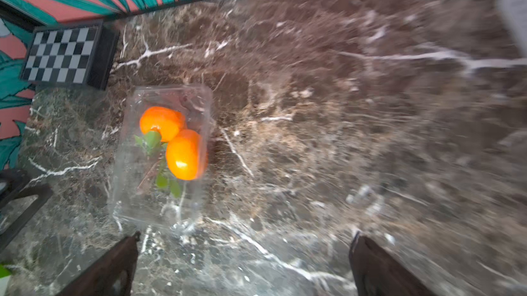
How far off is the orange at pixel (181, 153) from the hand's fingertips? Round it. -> 20 centimetres
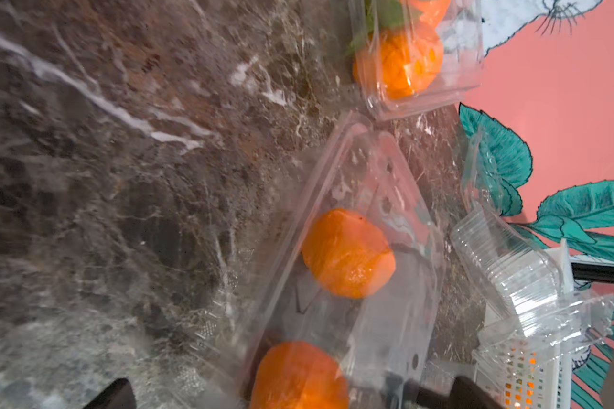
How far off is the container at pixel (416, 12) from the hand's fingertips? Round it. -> 24 centimetres
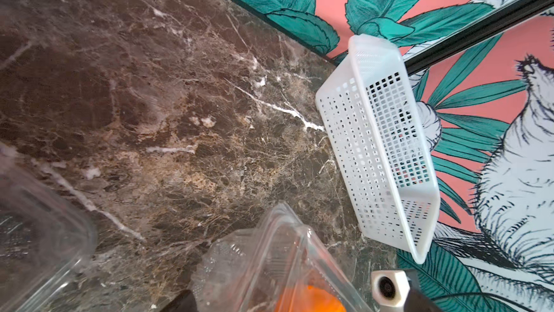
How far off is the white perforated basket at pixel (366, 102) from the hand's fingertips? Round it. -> 26 centimetres
